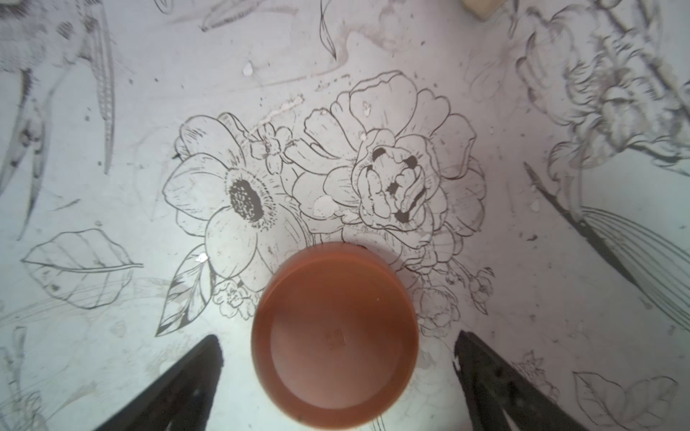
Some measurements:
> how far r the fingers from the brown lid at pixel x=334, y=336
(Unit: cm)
2.4 centimetres
